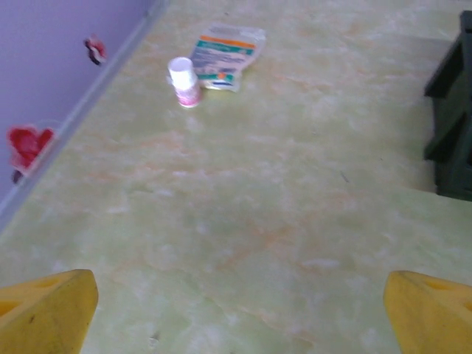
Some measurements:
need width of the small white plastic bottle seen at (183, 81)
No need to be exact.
3 cm
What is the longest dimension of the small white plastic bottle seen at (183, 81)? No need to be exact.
6 cm
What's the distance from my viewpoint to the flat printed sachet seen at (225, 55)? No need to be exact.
38 cm
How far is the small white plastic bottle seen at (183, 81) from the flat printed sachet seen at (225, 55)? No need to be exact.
10 cm
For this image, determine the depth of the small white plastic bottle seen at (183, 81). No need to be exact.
31 cm
